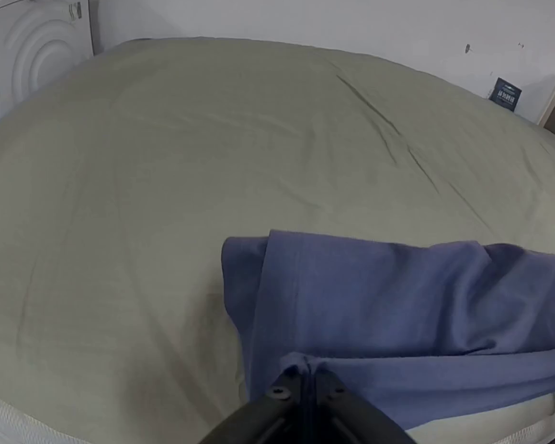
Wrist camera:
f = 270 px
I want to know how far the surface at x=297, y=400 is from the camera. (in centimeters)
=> It's about 7.7 centimeters away.
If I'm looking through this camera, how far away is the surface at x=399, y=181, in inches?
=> About 10.9 inches from the camera.
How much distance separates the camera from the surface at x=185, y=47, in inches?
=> Roughly 26.8 inches.
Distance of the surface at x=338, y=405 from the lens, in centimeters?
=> Around 7.0 centimeters.
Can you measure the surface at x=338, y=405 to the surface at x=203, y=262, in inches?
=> 5.4 inches or so.
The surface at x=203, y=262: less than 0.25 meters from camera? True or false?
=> True
